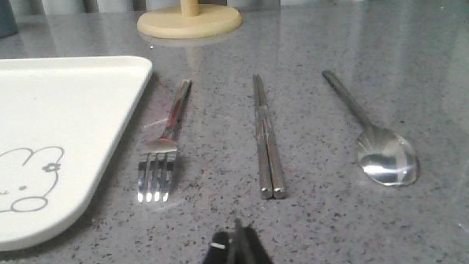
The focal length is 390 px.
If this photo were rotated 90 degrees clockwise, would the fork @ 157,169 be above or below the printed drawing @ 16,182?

below

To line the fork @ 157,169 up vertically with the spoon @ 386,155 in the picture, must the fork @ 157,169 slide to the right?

yes

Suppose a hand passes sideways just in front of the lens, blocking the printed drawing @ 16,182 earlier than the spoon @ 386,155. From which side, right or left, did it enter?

left

